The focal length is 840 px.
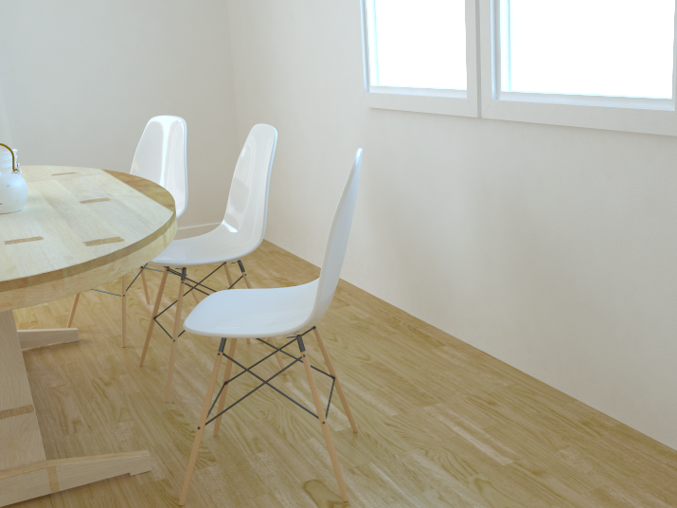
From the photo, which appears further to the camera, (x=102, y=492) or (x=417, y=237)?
(x=417, y=237)

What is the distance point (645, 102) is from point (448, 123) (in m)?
1.04

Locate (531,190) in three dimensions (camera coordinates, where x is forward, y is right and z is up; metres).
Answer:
(2.77, 0.65, 0.21)

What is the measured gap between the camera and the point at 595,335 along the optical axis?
260cm

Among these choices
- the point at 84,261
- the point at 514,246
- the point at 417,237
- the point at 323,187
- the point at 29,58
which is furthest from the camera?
the point at 29,58

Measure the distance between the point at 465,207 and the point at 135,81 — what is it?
2.76 m

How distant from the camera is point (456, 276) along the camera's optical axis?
3.29 m

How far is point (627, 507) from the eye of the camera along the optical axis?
2.10 meters

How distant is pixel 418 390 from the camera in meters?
2.89

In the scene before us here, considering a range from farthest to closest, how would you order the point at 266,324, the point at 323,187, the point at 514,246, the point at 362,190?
the point at 323,187, the point at 362,190, the point at 514,246, the point at 266,324

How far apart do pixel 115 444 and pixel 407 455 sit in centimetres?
91

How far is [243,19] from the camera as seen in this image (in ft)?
16.5

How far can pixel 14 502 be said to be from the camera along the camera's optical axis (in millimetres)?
2309

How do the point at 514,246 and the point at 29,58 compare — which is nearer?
the point at 514,246

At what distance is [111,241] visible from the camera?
6.88ft

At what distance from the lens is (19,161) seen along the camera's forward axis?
195 inches

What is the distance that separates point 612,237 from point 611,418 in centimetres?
57

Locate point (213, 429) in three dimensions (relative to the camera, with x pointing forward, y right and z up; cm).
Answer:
(270, -40, -56)

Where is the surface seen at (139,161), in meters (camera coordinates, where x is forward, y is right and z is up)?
(3.89, -0.91, 0.43)

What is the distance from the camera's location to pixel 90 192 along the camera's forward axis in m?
2.86

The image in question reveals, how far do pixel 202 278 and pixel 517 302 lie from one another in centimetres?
206

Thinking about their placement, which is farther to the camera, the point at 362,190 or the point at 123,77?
the point at 123,77

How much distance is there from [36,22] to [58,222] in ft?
9.52
